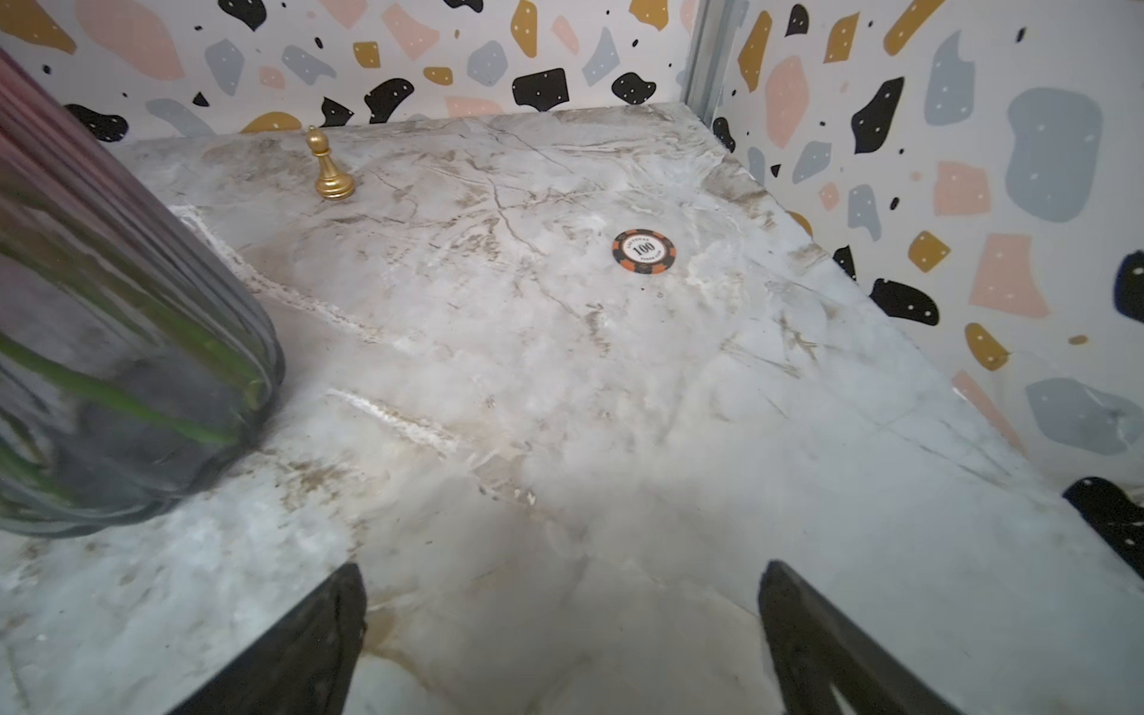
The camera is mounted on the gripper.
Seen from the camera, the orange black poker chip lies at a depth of 25.5 centimeters.
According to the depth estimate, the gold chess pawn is 27.8 centimeters from the camera.
